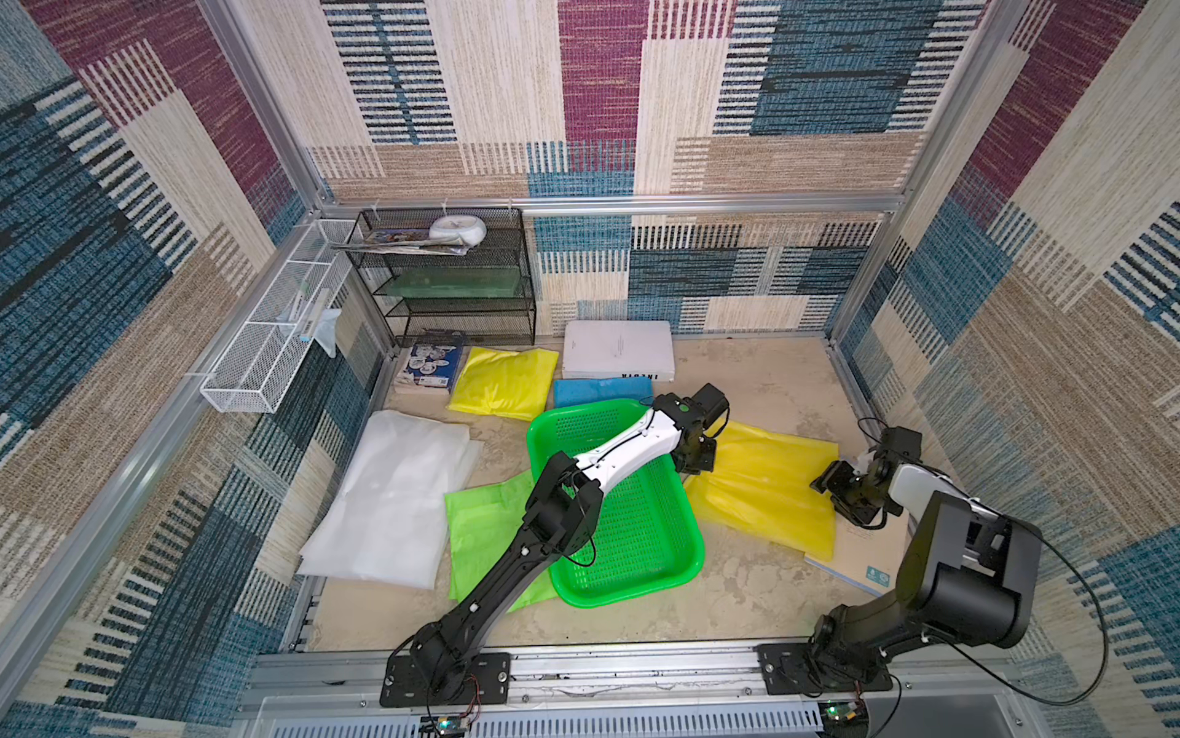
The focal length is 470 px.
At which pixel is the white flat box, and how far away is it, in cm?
(592, 349), 116.1 cm
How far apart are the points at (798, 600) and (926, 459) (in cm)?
40.5
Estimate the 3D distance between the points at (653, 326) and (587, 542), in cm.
67.7
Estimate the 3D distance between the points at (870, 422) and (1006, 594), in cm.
72.3
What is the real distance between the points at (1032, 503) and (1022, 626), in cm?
38.8
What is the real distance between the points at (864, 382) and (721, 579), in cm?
64.0
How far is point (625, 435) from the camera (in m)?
0.698
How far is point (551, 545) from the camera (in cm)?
64.8
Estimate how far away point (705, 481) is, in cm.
95.3
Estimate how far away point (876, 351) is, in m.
1.106
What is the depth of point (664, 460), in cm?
88.1
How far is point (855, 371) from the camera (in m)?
1.193
